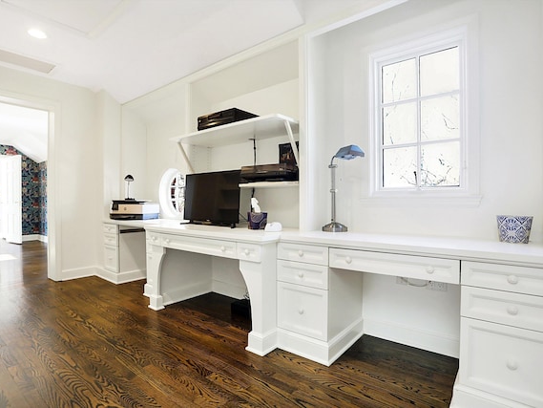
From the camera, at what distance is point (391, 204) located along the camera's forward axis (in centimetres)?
236

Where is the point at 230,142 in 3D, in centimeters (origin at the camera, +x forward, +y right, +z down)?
(330, -42, -63)

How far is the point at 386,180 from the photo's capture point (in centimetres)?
247

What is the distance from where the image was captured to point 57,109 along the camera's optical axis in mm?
4022

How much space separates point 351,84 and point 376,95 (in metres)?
0.21

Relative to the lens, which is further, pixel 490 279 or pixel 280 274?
pixel 280 274

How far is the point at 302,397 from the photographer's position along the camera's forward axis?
1689 mm

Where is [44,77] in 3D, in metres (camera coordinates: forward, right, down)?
(3.91, -2.79, -1.55)

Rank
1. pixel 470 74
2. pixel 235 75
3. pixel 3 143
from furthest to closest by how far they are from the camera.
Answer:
pixel 3 143 > pixel 235 75 > pixel 470 74

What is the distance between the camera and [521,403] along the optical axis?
1.46 meters

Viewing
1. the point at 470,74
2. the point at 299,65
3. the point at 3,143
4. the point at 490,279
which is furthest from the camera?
the point at 3,143

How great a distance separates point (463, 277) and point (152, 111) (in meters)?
4.04

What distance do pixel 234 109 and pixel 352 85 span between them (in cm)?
98

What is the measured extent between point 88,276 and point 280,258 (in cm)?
326

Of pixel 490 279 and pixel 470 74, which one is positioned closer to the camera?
pixel 490 279

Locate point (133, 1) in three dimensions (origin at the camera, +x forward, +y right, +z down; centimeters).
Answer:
(257, -111, -162)

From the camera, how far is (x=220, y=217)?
2995 mm

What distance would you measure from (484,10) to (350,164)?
1.25 metres

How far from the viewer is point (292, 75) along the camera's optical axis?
2793mm

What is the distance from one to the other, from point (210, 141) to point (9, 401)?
7.95ft

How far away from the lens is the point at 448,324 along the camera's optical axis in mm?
2145

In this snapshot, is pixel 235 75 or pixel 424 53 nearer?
pixel 424 53

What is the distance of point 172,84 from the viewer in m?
3.58
